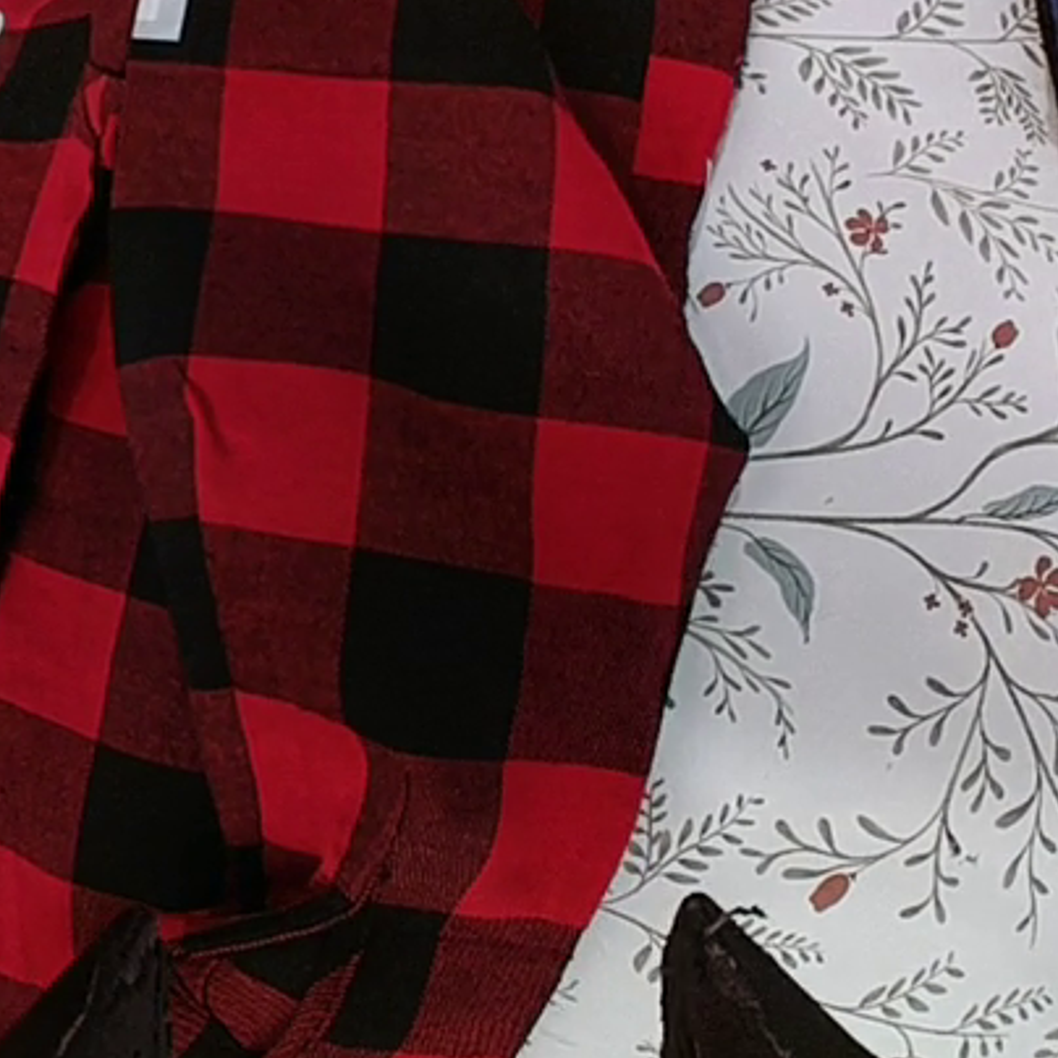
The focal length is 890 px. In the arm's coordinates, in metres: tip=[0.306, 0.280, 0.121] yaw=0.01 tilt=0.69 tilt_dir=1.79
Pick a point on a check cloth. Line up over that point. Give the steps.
Check cloth: pixel (260, 454)
Spot straight below the gripper: (488, 829)
Offset right in the image ≈ -0.043 m
Offset up in the image ≈ 0.081 m
Image right, in the arm's axes = (cos(yaw), sin(yaw)) = (cos(0.01), sin(0.01)) = (1.000, 0.010)
Image up, in the arm's axes = (-sin(yaw), cos(yaw)) = (-0.010, 1.000)
Move = offset right · image right + offset up · image up = -0.043 · (1.000, 0.010) + 0.081 · (-0.010, 1.000) = (-0.044, 0.081) m
Target = tip + move = (0.306, 0.280) + (-0.044, 0.081) = (0.262, 0.361) m
Distance to move = √((-0.044)² + 0.081²) = 0.092 m
Lined up to begin with (within 0.02 m)? 0.092 ≥ 0.02, so no
